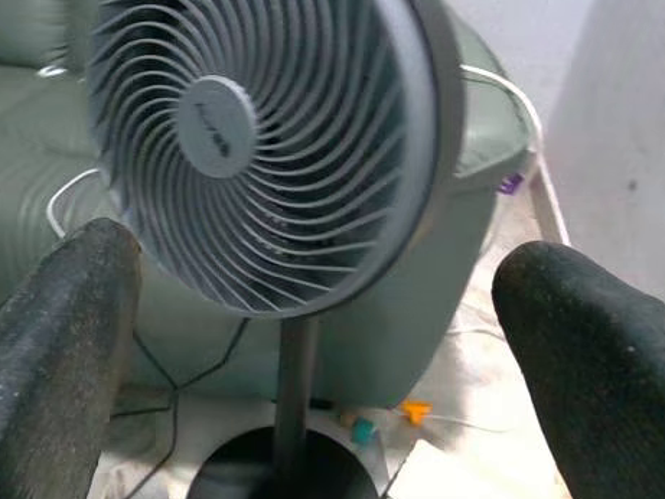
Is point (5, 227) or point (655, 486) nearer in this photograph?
point (655, 486)

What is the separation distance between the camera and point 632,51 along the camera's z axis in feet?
3.580

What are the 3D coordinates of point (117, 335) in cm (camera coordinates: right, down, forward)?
(-3.2, 1.3, 8.6)

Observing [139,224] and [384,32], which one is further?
[139,224]

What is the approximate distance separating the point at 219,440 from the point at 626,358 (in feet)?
3.119

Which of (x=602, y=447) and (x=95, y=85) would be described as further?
(x=95, y=85)

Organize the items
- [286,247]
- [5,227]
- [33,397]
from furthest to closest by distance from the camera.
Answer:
[5,227] → [286,247] → [33,397]

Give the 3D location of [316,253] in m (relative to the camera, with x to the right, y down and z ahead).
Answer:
(-0.010, 0.002, 0.337)

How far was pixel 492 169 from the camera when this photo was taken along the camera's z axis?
2.091 feet

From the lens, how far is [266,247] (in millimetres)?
362

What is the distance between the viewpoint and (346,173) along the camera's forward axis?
32.0cm

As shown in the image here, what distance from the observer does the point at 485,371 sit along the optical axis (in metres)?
1.101

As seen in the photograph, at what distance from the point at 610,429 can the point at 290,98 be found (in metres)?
0.273

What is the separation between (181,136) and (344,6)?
0.130 meters

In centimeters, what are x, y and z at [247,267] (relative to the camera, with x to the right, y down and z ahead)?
(-5.5, 1.2, 37.4)

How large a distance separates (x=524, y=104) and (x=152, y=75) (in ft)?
1.636

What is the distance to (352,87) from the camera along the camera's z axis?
11.81 inches

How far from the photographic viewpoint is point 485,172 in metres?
0.635

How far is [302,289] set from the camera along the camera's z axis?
35.4 cm

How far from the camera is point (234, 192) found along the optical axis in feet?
1.170

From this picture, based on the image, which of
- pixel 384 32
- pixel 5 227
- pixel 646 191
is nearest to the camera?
pixel 384 32

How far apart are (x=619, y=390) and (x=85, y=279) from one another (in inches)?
2.69

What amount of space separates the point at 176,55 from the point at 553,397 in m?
0.329
